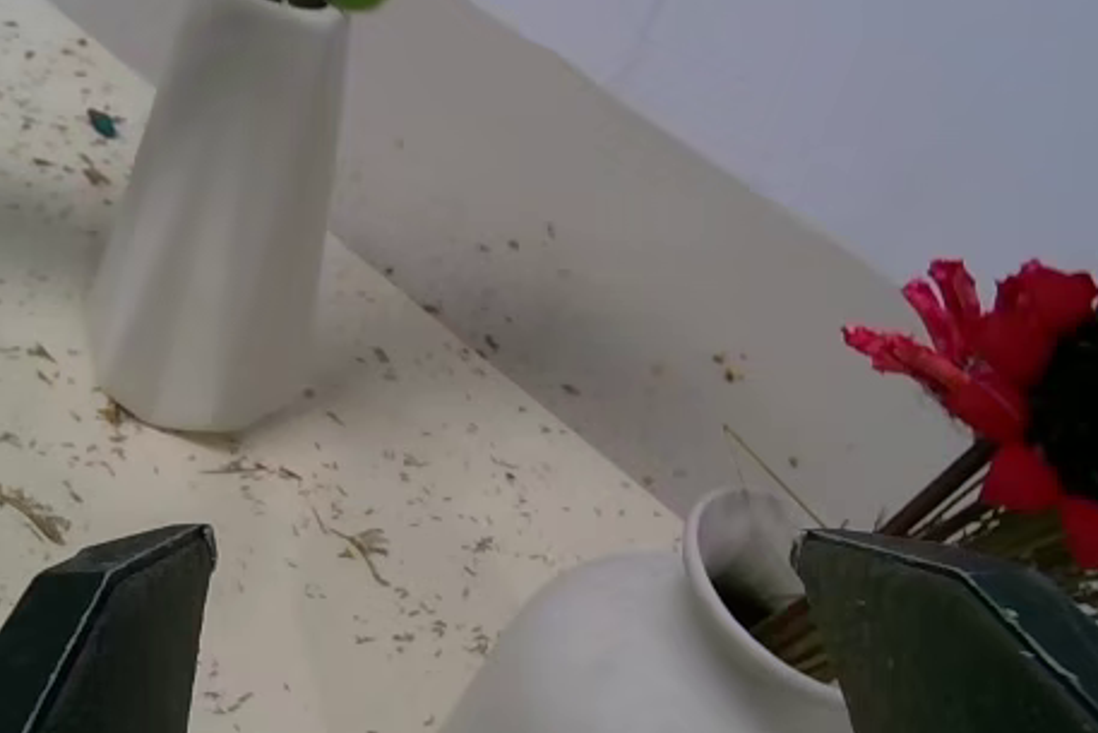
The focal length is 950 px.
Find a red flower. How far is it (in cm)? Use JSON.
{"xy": [1079, 376], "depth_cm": 13.4}
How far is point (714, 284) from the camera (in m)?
0.56
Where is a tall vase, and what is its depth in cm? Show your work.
Position in the image: (215, 251)
Edges: (131, 183), (326, 208)
Size in the image = sqrt((326 - 131)**2 + (208 - 183)**2) = 197 px
Real size ~ 5.9 cm
Depth = focal length * real size / size in the image = 950 * 5.9 / 197 = 28.5 cm
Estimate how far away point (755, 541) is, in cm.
17.1
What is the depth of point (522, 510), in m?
0.36
